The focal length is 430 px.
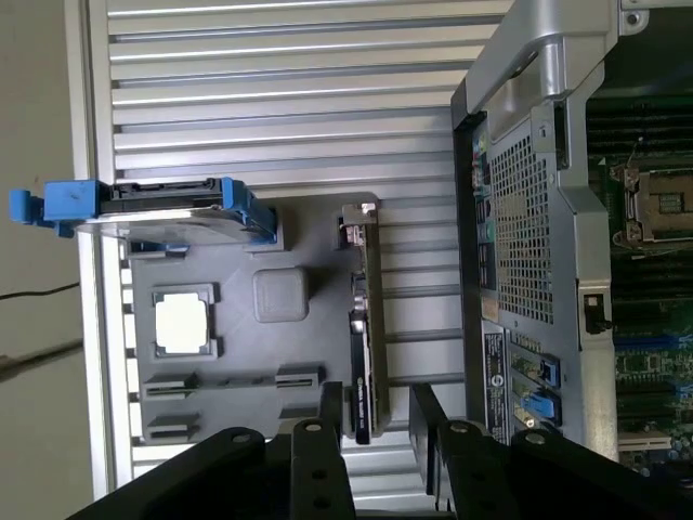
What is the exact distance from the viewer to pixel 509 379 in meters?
0.356

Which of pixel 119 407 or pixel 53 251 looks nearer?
pixel 119 407

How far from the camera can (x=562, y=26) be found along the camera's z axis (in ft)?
0.680

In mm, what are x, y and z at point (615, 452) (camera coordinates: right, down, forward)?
(132, 92, 208)

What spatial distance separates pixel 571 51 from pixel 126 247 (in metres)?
0.321

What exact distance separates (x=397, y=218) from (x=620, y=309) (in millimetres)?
202

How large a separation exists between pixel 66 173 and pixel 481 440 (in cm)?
142.8

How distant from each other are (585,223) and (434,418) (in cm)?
13.5

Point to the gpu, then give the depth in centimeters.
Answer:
(364, 314), 30.4 centimeters

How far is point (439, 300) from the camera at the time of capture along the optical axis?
1.239 feet

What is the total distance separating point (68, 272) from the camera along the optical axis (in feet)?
4.023

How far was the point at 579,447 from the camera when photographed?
103 mm

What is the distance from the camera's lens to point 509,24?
235 millimetres

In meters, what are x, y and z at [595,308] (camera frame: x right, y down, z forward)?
(0.121, 0.021, 0.208)

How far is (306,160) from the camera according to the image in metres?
0.377

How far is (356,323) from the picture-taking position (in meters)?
0.302

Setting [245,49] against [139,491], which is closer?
[139,491]

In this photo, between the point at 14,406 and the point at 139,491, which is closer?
the point at 139,491
